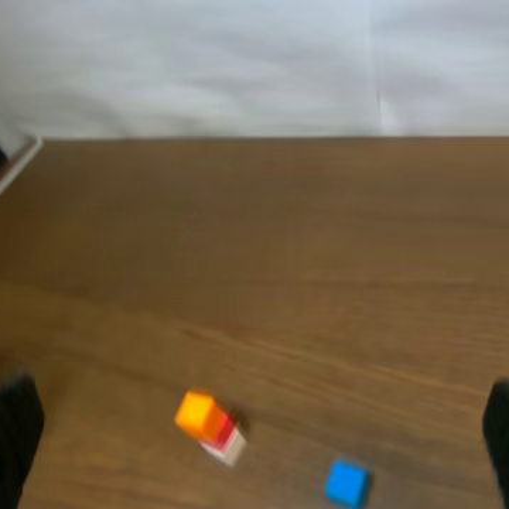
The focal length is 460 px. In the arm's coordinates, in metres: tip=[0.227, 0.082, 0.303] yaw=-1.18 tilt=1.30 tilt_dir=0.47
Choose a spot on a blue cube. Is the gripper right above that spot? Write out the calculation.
Blue cube: at (348, 480)
Spot straight below the gripper: below the picture
Gap right in the picture ~ -0.015 m
Gap up in the picture ~ 0.086 m
Picture right, in the arm's axes = (cos(yaw), sin(yaw)) = (cos(-1.18), sin(-1.18)) = (0.381, -0.925)
Picture up, in the arm's axes = (-sin(yaw), cos(yaw)) = (0.925, 0.381)
Move = gap right * picture right + gap up * picture up = -0.015 * (0.381, -0.925) + 0.086 * (0.925, 0.381) = (0.074, 0.047) m
Target = tip + move = (0.227, 0.082) + (0.074, 0.047) = (0.301, 0.129) m
Distance to move = sqrt(0.074**2 + 0.047**2) = 0.088 m
Lined up (within 0.02 m)? 0.088 >= 0.02, so no
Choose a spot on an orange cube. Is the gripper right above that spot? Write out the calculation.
Orange cube: at (200, 417)
Spot straight below the gripper: below the picture
Gap right in the picture ~ -0.123 m
Gap up in the picture ~ 0.126 m
Picture right, in the arm's axes = (cos(yaw), sin(yaw)) = (cos(-1.18), sin(-1.18)) = (0.381, -0.925)
Picture up, in the arm's axes = (-sin(yaw), cos(yaw)) = (0.925, 0.381)
Move = gap right * picture right + gap up * picture up = -0.123 * (0.381, -0.925) + 0.126 * (0.925, 0.381) = (0.070, 0.162) m
Target = tip + move = (0.227, 0.082) + (0.070, 0.162) = (0.297, 0.244) m
Distance to move = sqrt(0.070**2 + 0.162**2) = 0.176 m
Lined up (within 0.02 m)? 0.176 >= 0.02, so no
